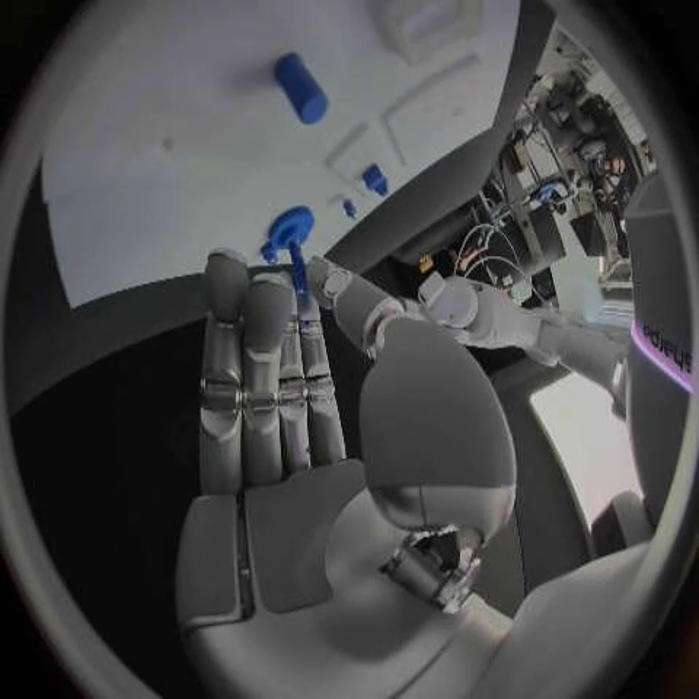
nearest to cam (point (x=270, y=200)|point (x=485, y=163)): Point (x=270, y=200)
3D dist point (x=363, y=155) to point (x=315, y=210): 8.5 cm
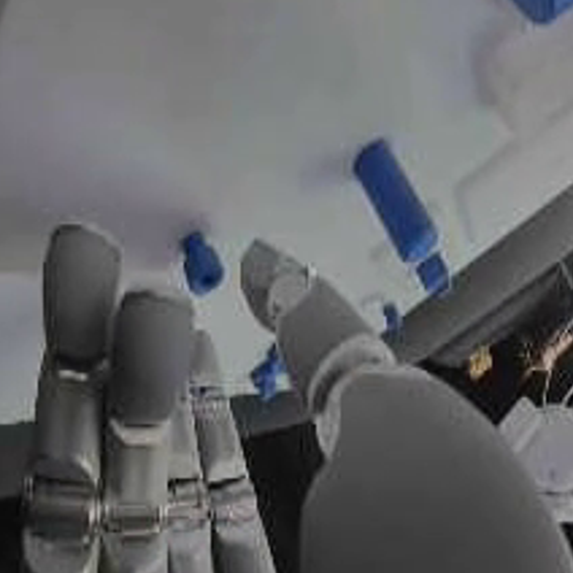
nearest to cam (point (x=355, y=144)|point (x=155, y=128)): Point (x=155, y=128)
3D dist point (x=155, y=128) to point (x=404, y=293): 26.7 cm
